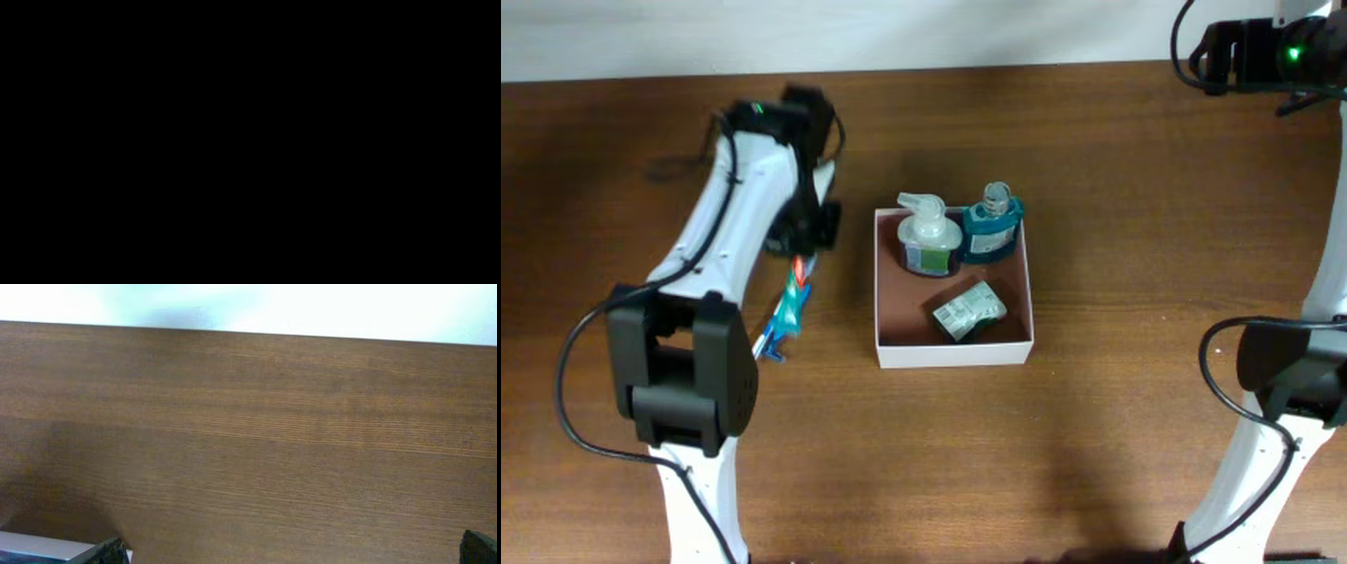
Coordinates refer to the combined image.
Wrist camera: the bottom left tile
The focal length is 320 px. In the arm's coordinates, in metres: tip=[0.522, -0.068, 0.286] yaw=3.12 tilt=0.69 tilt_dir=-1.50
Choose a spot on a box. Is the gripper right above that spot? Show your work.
Box: at (12, 551)
Spot straight below the gripper: (300, 530)
Error right in the image ≈ -0.284 m
Error up in the image ≈ -0.023 m
Image right, in the arm's axes = (cos(yaw), sin(yaw)) = (cos(3.12), sin(3.12)) = (-1.000, 0.022)
Image up, in the arm's axes = (-sin(yaw), cos(yaw)) = (-0.022, -1.000)
Move = error right · image right + error up · image up = -0.284 · (-1.000, 0.022) + (-0.023) · (-0.022, -1.000) = (0.285, 0.017) m
New position = tip + move = (0.522, -0.068) + (0.285, 0.017) = (0.807, -0.051) m
Length of the move = √(0.285² + 0.017²) = 0.286 m
Lined up (within 0.02 m)? 0.286 ≥ 0.02, so no
